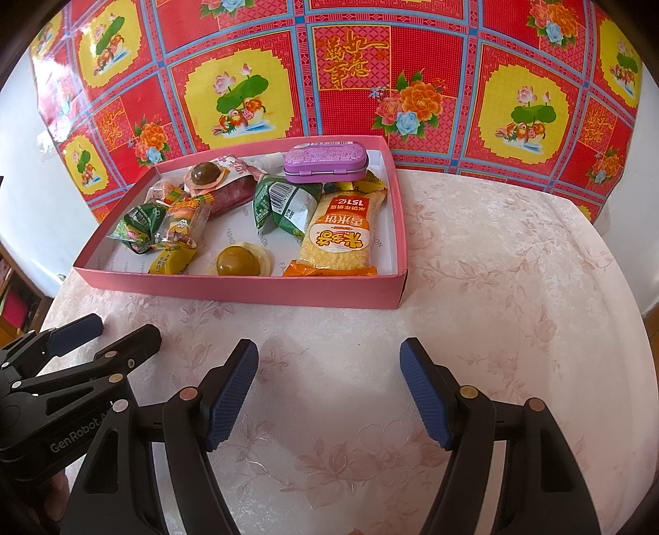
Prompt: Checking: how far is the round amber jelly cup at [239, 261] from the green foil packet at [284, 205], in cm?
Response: 4.8 centimeters

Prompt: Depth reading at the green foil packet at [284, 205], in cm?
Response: 16.1 centimeters

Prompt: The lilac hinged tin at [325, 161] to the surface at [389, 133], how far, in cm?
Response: 10.8 centimeters

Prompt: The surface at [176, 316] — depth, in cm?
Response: 14.2 centimeters

